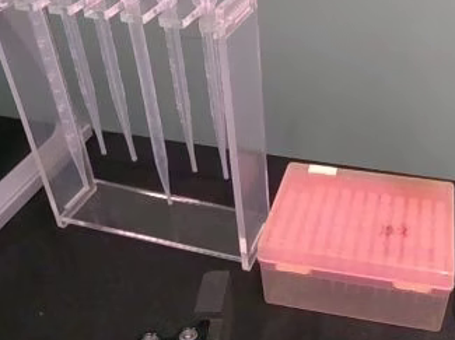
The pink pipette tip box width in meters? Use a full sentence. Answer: The real width of the pink pipette tip box is roughly 0.114 m.
